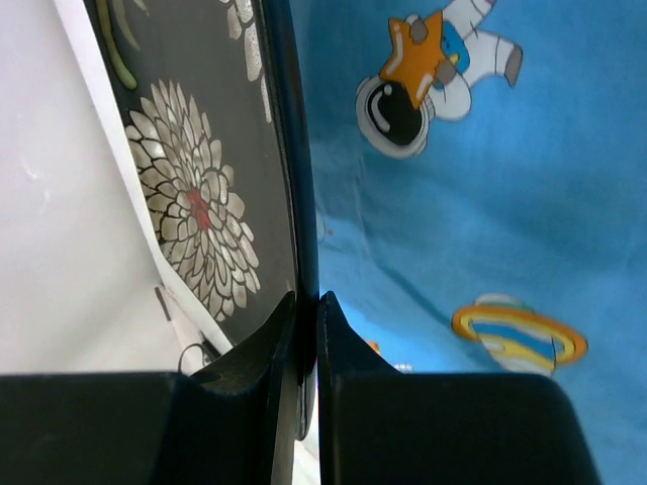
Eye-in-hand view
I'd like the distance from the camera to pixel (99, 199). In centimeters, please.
Approx. 68 cm
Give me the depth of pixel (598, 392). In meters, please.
Approx. 0.14 m
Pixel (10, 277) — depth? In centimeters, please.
Approx. 64 cm
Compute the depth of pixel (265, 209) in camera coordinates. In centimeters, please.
Approx. 17 cm
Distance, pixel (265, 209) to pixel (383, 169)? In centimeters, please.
Approx. 6 cm
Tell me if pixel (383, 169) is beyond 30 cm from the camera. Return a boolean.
False
